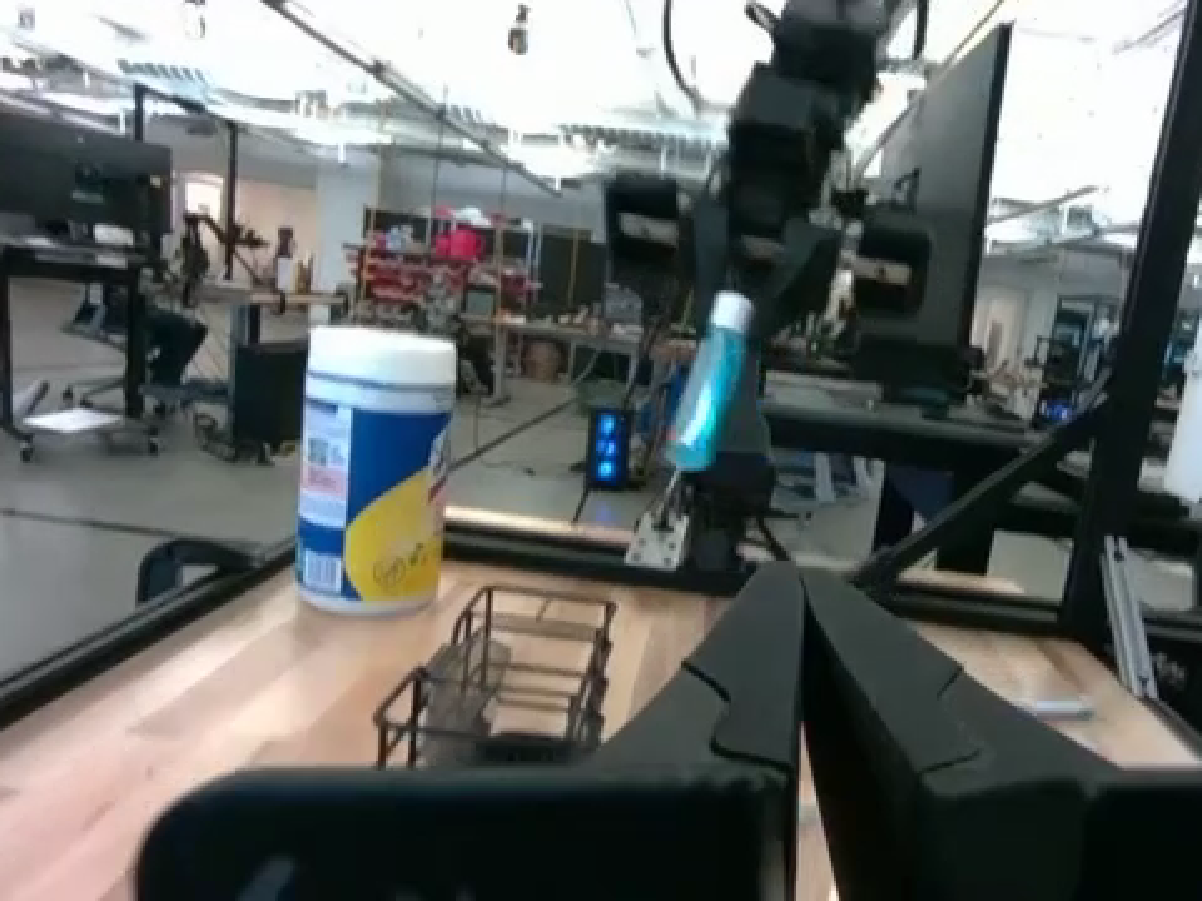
The canister at pixel (x=376, y=469) sits 38.1cm from the camera.
The longest side of the canister at pixel (x=376, y=469) is approximately 13.4cm.
